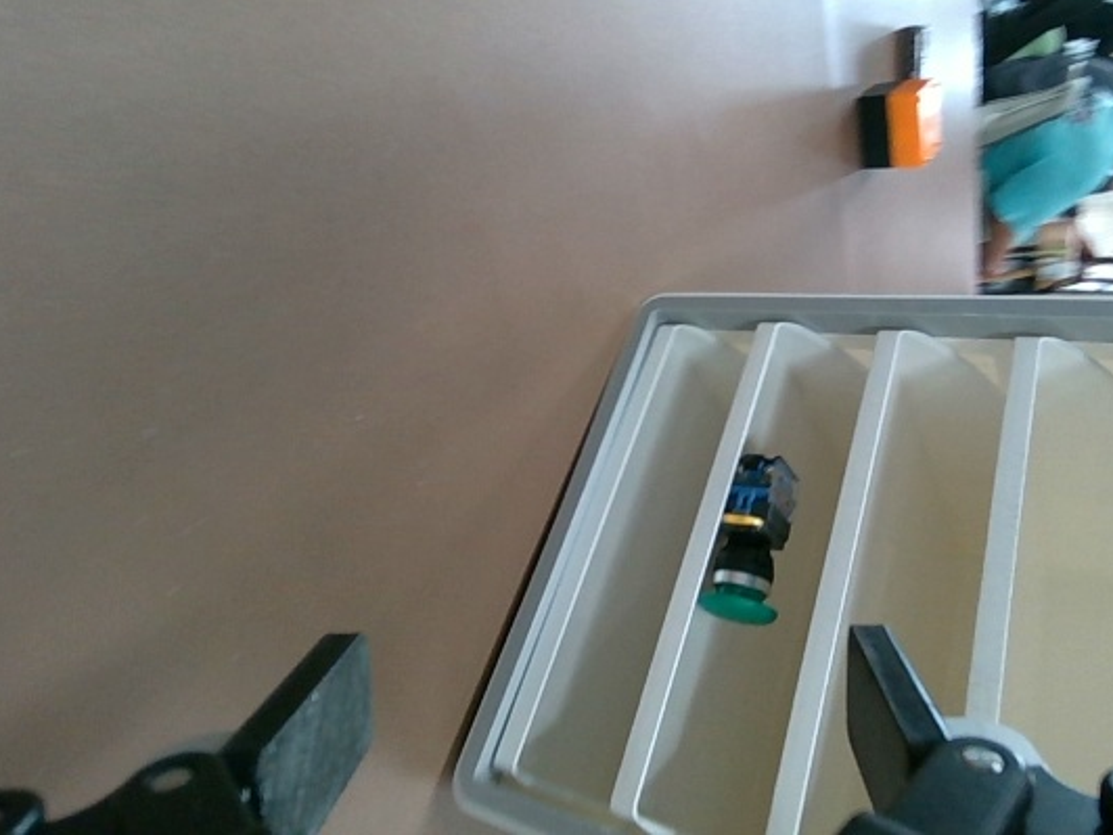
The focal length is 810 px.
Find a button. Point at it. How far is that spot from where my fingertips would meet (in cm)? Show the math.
Where the fingertips would meet: pixel (612, 648), depth: about 16.4 cm
Button: pixel (747, 545), depth: about 39.0 cm
Forward = object depth - fingertip depth = 39.0 - 16.4 = 22.6 cm
Right of the fingertips: about 5.1 cm
Down from the fingertips: about 3.5 cm
Distance = sqrt(forward^2 + right^2 + down^2) = sqrt(22.6^2 + 5.1^2 + 3.5^2) = 23.4 cm
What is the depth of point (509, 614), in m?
0.404
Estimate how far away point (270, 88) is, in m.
0.276
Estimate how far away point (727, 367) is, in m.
0.488
